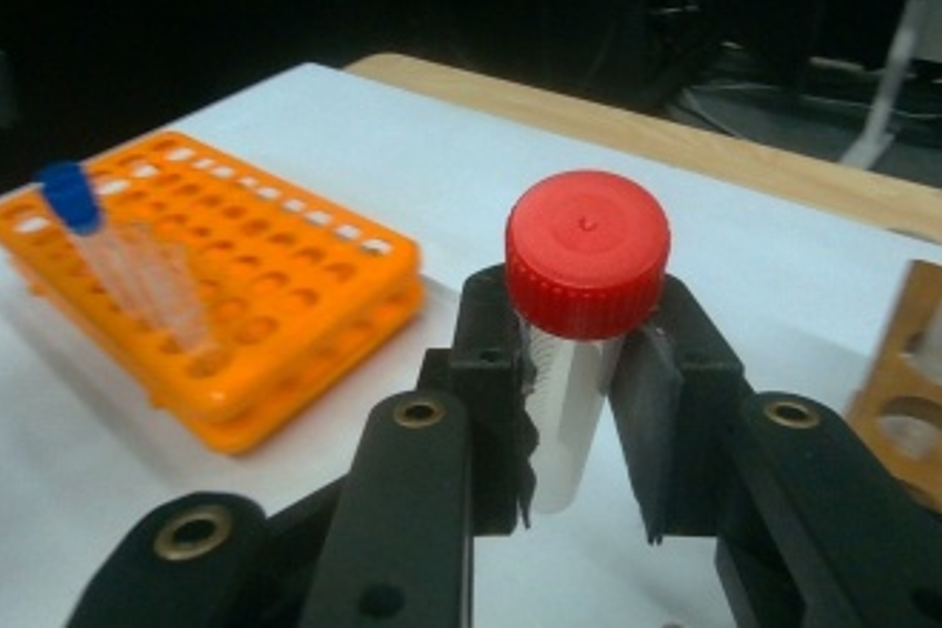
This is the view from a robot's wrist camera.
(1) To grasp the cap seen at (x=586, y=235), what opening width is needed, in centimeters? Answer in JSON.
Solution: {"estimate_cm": 1.7}
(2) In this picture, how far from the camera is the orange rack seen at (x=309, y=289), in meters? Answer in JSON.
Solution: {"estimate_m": 0.281}
